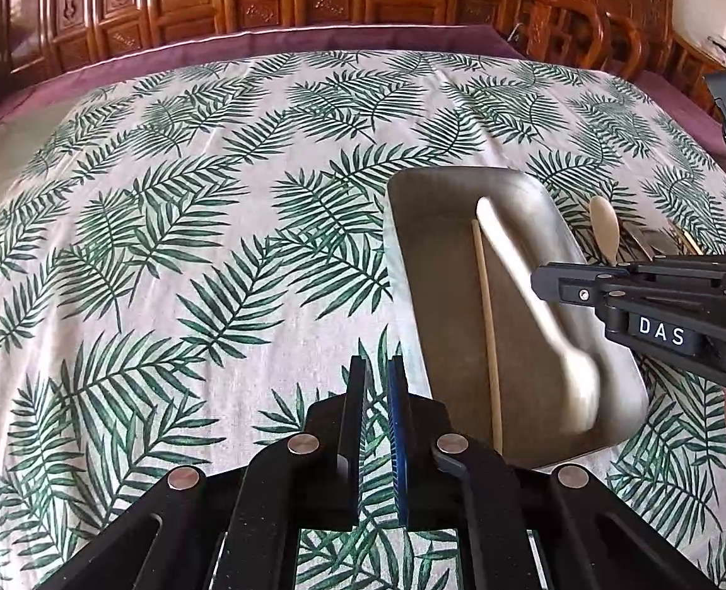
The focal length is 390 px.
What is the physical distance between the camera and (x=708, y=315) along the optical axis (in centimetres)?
9.6

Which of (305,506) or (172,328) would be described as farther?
(172,328)

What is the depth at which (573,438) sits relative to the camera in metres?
0.203

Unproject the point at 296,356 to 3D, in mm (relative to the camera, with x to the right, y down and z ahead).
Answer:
(-41, 39, 237)

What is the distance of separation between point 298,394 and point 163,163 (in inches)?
11.49

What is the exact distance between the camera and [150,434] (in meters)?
0.200

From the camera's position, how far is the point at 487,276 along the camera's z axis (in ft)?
0.898

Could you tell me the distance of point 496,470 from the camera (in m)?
0.070

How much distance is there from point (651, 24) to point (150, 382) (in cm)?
185.6

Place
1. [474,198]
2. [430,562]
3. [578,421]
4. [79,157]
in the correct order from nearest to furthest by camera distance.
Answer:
[430,562], [578,421], [474,198], [79,157]

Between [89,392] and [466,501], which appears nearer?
[466,501]

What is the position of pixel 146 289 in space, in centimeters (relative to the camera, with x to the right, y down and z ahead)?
(-16.3, -0.2, 26.1)

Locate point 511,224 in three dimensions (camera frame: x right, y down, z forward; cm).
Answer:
(12.1, -5.6, 29.6)

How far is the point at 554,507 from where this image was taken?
6.0cm

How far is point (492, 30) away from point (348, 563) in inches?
52.84

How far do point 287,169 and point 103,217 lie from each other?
18.5 centimetres

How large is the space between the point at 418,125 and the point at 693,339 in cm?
37.3

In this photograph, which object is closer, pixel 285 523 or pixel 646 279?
pixel 285 523

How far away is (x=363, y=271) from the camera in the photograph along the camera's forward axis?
27.7cm

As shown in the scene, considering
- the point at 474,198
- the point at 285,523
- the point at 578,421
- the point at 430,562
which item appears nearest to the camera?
the point at 285,523

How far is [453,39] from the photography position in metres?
0.908

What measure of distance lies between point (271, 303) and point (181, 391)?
85mm

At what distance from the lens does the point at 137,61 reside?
0.850m
